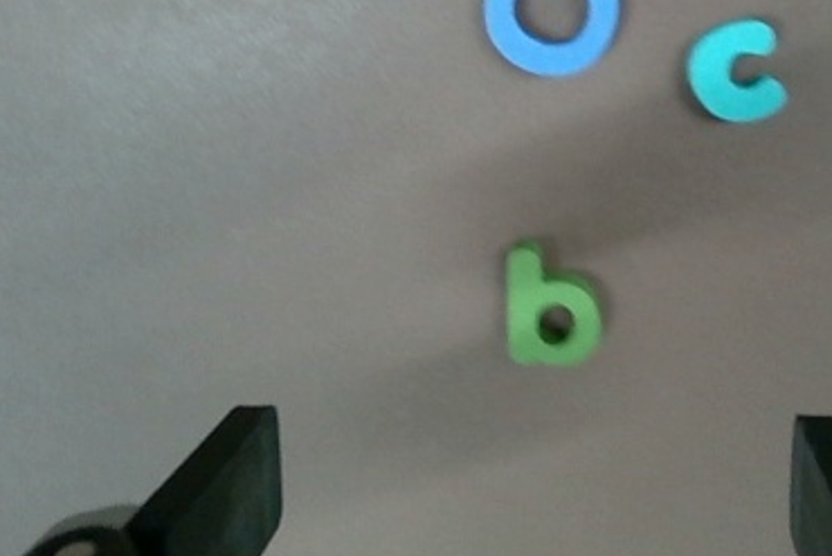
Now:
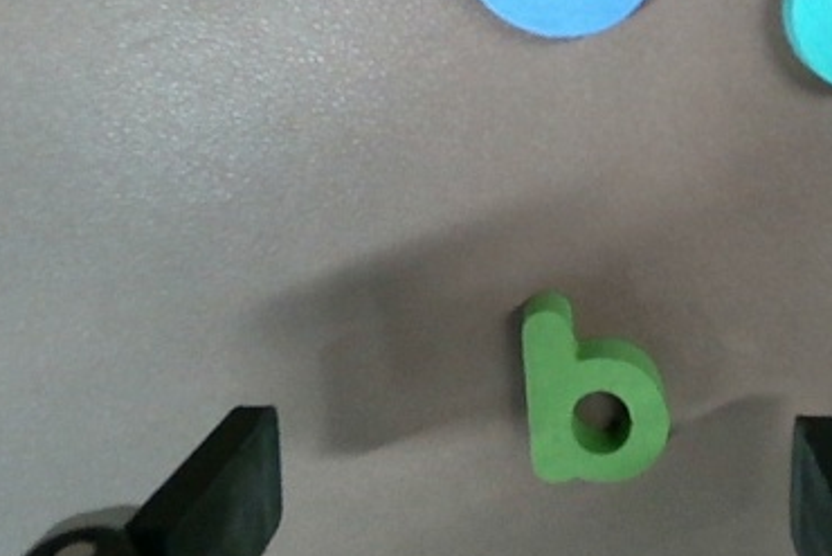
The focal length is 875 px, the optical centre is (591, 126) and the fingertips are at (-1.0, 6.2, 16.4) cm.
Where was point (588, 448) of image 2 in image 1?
[547, 342]
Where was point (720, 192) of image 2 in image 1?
[641, 178]
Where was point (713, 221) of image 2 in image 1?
[636, 196]
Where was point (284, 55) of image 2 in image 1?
[362, 72]
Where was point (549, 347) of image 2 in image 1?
[525, 272]
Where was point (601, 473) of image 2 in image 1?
[555, 360]
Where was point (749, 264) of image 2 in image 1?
[657, 225]
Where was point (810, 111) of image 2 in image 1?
[701, 131]
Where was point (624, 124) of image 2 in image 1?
[582, 131]
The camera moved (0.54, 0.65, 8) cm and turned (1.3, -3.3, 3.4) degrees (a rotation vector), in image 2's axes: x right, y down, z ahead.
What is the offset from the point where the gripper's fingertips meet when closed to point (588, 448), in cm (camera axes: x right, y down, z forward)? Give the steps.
Match in image 1: (547, 342)
Lens distortion: small
Corrected for the turn = (547, 342) rotated by (-1.3, 3.3, -3.4) degrees = (611, 364)
Parallax in y = 364 - 448 = -84 px
Pixels from centre = 364 - 126 = 238 px
Depth = (focal length * move down - pixels from centre * move ahead) / parallax = (875 * 0.65 - 238 * 8) / (-84) = (568.75 - 1904) / (-84) = -1335.25 / (-84) = 15.9 cm
Right of the camera = (x - centre x) * depth / focal length = (588 - 591) * 15.9 / 875 = -0.1 cm
Down from the camera = (y - centre y) * depth / focal length = (448 - 126) * 15.9 / 875 = 5.9 cm
Offset = (right, down, depth) - fingertips = (-0.1, 5.9, 15.9) - (-1.0, 6.2, 16.4) = (0.9, -0.3, -0.5) cm
If I closed now, would that point be between the fingertips? yes
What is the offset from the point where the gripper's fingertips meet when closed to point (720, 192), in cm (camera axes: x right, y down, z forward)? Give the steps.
Match in image 1: (641, 178)
Lens distortion: small, but the point shifts too little to triangulate reliably
Estimated depth ≈ 14.9 cm
Right of the camera = (x - centre x) * depth / focal length = (720 - 591) * 14.9 / 875 = 2.2 cm
Down from the camera = (y - centre y) * depth / focal length = (192 - 126) * 14.9 / 875 = 1.1 cm
Offset = (right, down, depth) - fingertips = (2.2, 1.1, 14.9) - (-1.0, 6.2, 16.4) = (3.2, -5.1, -1.5) cm
If I closed now, would that point be between the fingertips? no
